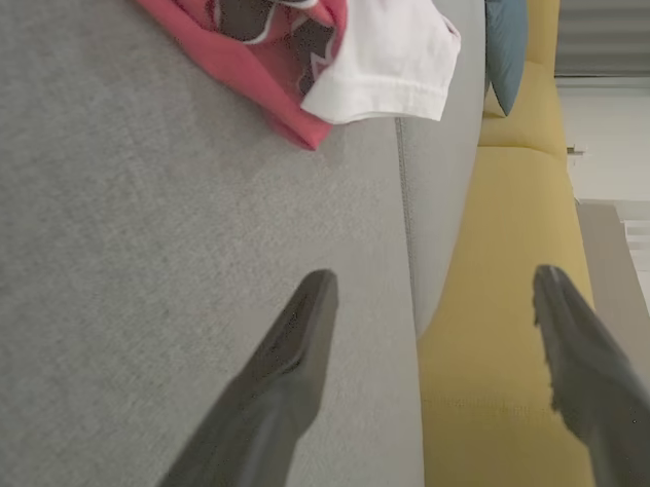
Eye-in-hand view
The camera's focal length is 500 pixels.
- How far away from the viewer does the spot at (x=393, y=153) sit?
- around 42 centimetres
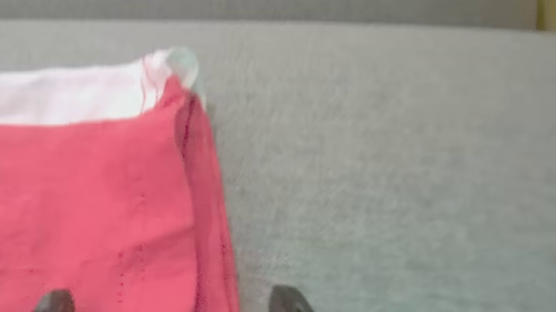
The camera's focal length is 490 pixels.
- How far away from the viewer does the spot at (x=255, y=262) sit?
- around 12 centimetres
